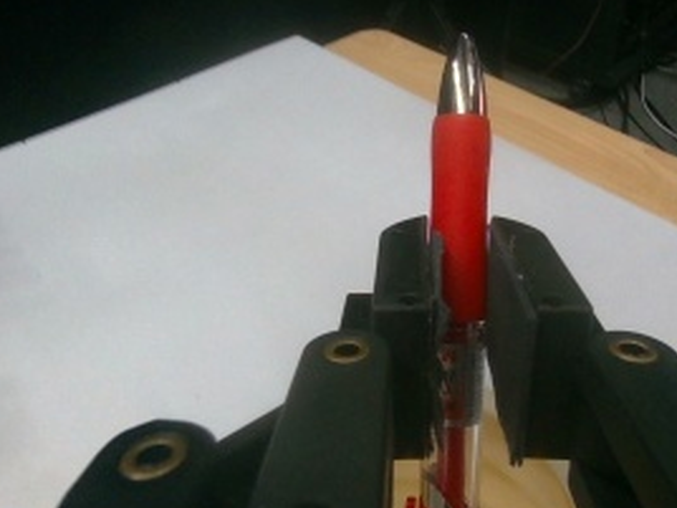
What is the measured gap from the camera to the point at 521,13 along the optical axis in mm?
1379

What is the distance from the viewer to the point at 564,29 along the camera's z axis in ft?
4.446

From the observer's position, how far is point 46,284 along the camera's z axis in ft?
1.069

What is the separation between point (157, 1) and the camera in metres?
0.699

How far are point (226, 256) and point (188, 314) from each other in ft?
0.141

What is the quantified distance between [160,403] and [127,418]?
0.015 meters

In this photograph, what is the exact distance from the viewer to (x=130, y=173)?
39.5 cm

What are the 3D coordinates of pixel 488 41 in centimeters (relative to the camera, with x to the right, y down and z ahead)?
(41.8, -58.9, 146.6)

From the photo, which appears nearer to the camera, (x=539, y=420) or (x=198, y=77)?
(x=539, y=420)

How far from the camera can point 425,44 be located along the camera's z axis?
1.485 m

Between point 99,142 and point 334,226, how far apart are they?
0.208 meters

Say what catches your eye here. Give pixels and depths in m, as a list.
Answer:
- pen [461,175]: 0.089 m

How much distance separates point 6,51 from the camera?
59.4 cm

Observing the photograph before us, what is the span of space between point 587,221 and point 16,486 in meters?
0.311

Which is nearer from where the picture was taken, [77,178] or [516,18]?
[77,178]

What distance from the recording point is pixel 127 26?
26.77 inches

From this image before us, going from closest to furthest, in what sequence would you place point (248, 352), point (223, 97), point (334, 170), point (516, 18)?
1. point (248, 352)
2. point (334, 170)
3. point (223, 97)
4. point (516, 18)

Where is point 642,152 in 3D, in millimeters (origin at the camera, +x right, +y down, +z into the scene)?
(231, -77, 390)
